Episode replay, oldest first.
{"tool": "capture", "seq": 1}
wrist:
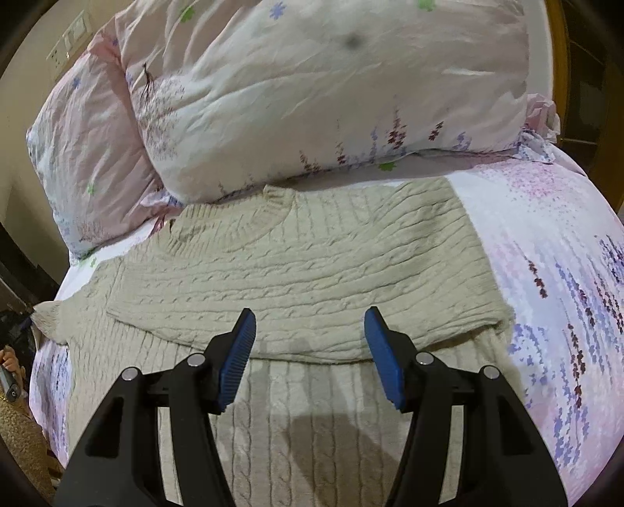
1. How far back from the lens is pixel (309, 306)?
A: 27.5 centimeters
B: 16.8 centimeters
B
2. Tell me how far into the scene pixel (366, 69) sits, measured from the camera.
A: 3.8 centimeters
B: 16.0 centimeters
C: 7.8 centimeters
B
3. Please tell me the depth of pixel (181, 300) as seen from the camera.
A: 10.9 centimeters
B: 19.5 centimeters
B
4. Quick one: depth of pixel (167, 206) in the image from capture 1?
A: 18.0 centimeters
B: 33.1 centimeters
B
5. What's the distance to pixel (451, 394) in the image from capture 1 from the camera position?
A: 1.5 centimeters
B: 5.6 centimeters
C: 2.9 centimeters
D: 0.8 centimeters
B
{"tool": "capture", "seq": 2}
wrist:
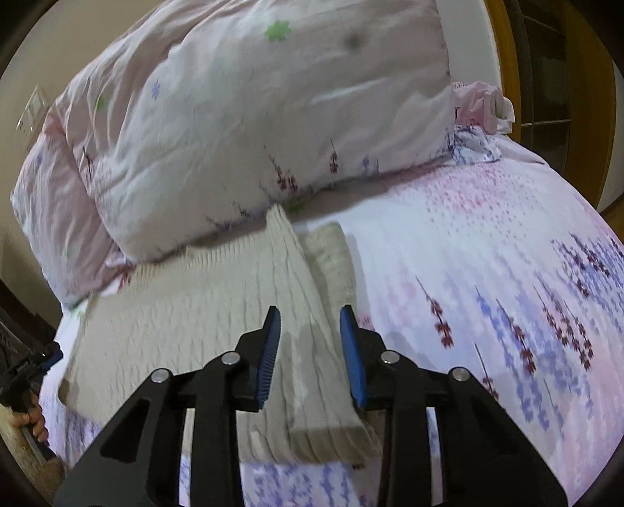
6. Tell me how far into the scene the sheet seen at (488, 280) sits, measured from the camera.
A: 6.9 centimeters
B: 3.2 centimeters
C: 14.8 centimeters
C
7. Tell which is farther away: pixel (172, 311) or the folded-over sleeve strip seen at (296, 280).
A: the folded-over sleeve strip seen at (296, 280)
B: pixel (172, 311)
B
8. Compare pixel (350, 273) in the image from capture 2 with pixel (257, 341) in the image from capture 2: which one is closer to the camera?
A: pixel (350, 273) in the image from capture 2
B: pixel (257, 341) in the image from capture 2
B
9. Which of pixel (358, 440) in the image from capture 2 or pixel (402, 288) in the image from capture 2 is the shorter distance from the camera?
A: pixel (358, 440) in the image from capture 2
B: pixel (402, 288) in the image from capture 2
A
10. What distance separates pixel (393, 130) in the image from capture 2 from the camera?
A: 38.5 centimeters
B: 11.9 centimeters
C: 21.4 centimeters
C
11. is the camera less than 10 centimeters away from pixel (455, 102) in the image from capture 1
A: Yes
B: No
B
